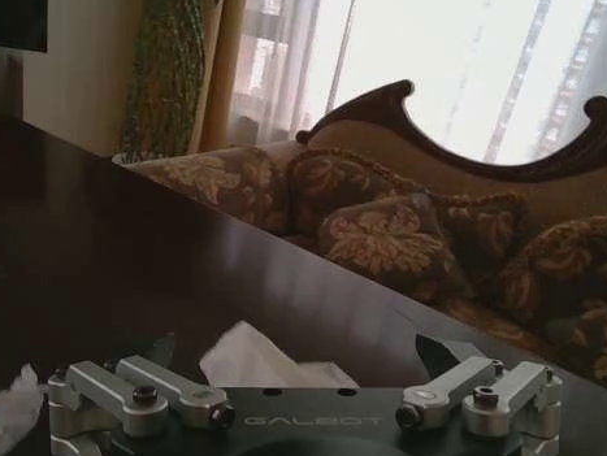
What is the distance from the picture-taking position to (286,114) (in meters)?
2.575

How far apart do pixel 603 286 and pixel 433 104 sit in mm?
1189

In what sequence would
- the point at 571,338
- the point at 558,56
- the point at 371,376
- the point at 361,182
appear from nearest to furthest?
the point at 371,376, the point at 571,338, the point at 361,182, the point at 558,56

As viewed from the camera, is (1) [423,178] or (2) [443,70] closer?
(1) [423,178]

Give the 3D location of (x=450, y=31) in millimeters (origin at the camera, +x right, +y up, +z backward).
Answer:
(588, 789, -2076)

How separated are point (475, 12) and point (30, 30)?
5.883 ft

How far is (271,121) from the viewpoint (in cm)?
263.8

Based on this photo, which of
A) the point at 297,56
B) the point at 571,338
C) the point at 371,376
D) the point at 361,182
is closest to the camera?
the point at 371,376

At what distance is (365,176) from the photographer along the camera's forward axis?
1534 millimetres

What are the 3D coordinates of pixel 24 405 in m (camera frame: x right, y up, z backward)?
(-0.131, -0.084, -0.230)

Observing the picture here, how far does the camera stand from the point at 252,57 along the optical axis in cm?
261.4

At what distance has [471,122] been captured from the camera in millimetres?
2113

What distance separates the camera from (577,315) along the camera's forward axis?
1.188 meters

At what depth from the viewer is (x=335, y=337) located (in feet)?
1.239

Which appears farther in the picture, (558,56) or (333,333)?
(558,56)

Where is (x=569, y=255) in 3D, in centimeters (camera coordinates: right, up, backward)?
(62.6, -6.5, -123.4)

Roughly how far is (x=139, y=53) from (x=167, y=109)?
0.784ft

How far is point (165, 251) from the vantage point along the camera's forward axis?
1.472 ft

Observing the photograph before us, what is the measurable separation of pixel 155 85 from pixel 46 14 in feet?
1.823

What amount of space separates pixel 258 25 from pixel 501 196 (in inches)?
65.48

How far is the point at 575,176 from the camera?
144.1 centimetres

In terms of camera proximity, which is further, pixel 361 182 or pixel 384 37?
pixel 384 37

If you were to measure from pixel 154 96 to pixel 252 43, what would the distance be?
0.770m
